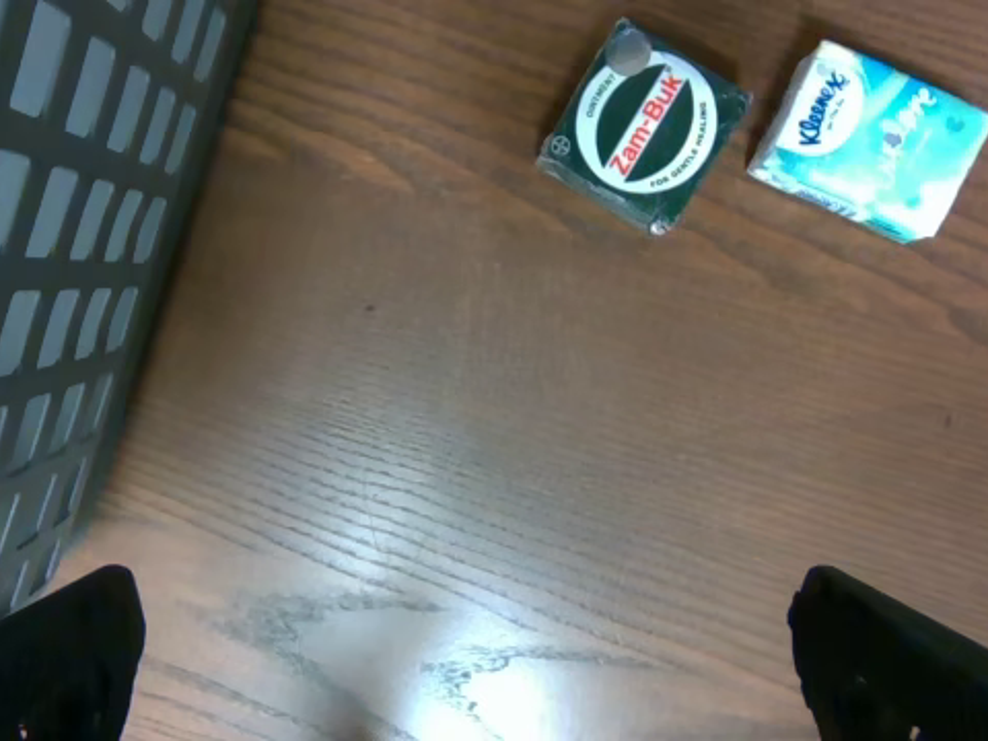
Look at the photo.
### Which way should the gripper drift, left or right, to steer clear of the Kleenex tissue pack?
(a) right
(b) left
b

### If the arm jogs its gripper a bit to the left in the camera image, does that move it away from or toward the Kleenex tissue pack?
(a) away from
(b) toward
a

